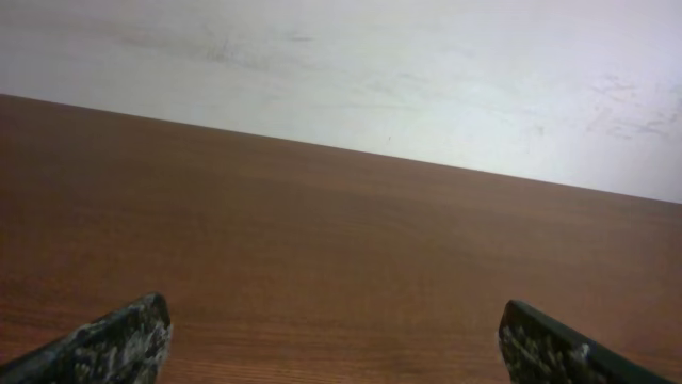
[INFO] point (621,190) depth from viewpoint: 69.2 cm
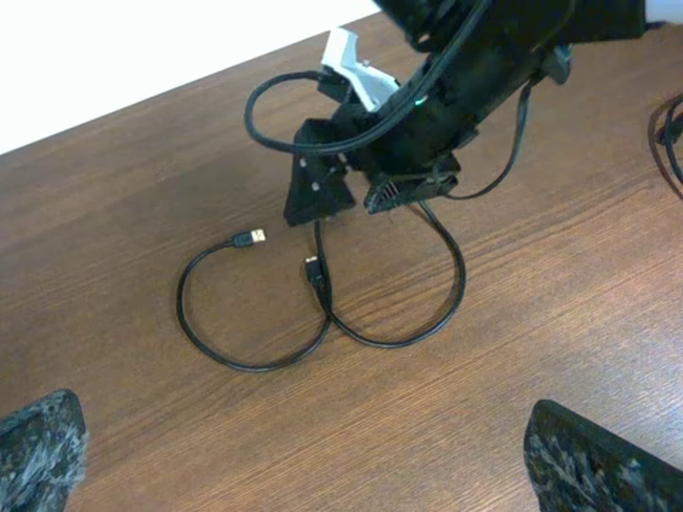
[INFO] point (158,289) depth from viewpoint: 46.0 cm
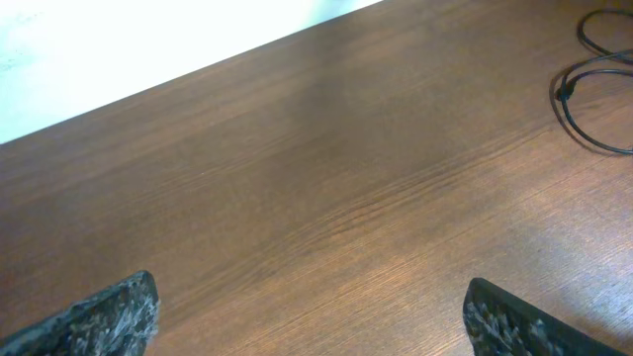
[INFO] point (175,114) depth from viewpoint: 55.7 cm
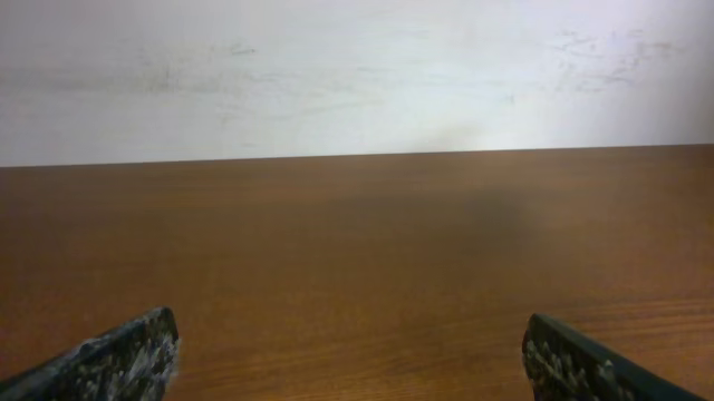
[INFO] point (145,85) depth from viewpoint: 52.7 cm
